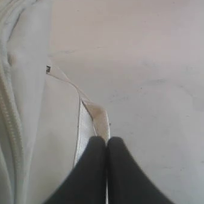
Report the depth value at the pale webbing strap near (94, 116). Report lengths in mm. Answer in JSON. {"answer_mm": 326}
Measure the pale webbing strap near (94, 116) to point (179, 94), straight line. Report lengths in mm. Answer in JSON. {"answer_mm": 135}
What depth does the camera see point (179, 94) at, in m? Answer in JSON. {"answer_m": 0.399}
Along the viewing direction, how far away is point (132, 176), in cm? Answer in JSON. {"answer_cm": 8.7}
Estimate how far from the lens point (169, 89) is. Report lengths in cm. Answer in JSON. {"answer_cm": 40.8}
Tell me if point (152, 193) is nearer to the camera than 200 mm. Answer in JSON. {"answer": true}
